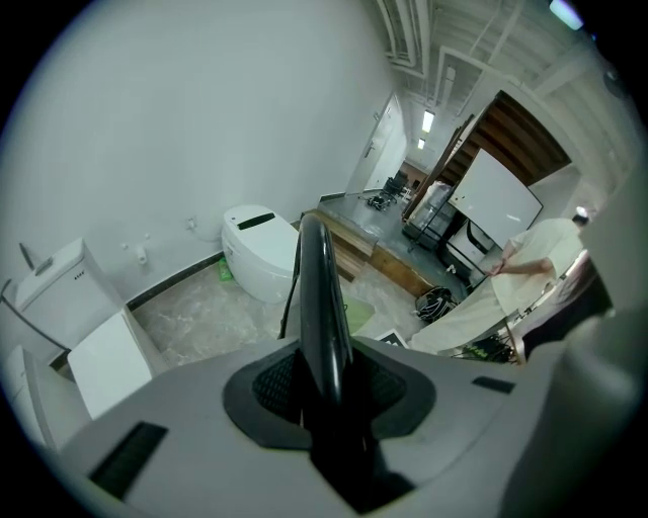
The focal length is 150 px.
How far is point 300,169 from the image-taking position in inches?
55.30

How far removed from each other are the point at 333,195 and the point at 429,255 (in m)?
1.939

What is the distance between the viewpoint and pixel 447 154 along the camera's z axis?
2.306 meters

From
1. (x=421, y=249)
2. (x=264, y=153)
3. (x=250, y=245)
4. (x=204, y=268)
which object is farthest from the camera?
(x=421, y=249)

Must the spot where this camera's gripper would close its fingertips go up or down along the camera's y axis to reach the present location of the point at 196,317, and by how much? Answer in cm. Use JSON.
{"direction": "down", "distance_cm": 32.8}

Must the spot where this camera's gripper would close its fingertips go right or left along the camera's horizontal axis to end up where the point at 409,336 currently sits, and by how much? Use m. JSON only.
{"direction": "right", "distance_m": 0.841}

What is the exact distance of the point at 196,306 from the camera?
864 mm

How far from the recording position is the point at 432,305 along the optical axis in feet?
4.771

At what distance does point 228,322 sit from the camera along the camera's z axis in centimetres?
89.2

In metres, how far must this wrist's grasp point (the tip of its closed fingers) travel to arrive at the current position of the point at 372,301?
1.540

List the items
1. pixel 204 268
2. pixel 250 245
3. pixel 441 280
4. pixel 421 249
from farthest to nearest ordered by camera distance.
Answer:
pixel 421 249 > pixel 441 280 > pixel 204 268 > pixel 250 245

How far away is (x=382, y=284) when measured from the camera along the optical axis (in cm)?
179.0

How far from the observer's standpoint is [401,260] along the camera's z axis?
1795 mm

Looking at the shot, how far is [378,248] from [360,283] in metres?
0.534

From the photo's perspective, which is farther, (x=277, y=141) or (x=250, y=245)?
(x=277, y=141)

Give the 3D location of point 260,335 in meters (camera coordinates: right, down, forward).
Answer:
(-0.435, 0.500, 0.918)

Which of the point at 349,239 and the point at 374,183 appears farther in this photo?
the point at 374,183

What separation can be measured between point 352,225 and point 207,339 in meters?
1.984

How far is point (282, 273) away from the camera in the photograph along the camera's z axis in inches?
32.44

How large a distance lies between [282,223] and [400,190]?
18.408ft

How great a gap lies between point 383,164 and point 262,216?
4.244m

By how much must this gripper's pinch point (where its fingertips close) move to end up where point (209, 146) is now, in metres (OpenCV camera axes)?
(-0.662, -0.698, 0.500)

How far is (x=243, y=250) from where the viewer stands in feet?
2.608

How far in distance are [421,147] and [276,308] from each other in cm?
694.1

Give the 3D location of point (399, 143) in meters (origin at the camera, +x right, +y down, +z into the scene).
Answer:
(2.314, -3.713, 3.829)

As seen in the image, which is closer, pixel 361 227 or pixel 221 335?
pixel 221 335

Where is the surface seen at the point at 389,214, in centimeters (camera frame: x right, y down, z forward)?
(142.9, -103.5, 321.9)
